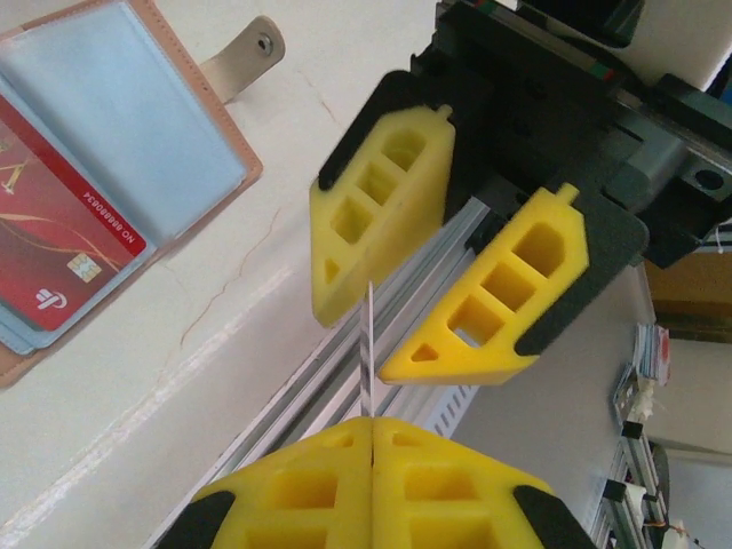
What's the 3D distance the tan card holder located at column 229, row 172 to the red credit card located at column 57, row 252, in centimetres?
8.6 cm
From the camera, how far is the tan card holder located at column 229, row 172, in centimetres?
23.1 cm
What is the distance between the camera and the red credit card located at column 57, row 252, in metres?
0.181 m
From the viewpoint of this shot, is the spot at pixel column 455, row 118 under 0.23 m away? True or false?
True
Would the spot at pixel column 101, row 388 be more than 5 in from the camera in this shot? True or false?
True
